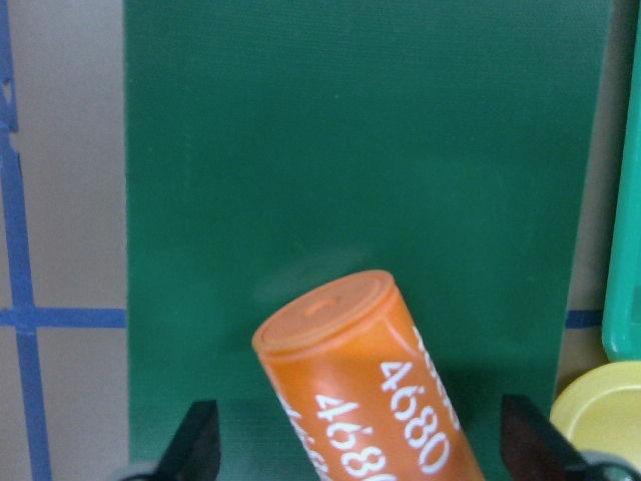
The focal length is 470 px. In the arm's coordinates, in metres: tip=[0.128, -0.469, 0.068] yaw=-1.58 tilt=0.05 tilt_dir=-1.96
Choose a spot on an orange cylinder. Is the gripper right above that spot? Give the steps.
Orange cylinder: at (344, 356)
Where the gripper would land: (356, 408)
Gap right in the image ≈ -0.007 m
Gap up in the image ≈ 0.032 m
Image right, in the arm's axes = (cos(yaw), sin(yaw)) = (cos(-1.58), sin(-1.58)) = (-0.009, -1.000)
Image up, in the arm's axes = (-sin(yaw), cos(yaw)) = (1.000, -0.009)
Move = gap right * image right + gap up * image up = -0.007 * (-0.009, -1.000) + 0.032 * (1.000, -0.009) = (0.032, 0.007) m
Target = tip + move = (0.128, -0.469) + (0.032, 0.007) = (0.160, -0.462) m
Distance to move = sqrt(0.032^2 + 0.007^2) = 0.033 m
Lined up (within 0.02 m)? 0.033 >= 0.02, so no
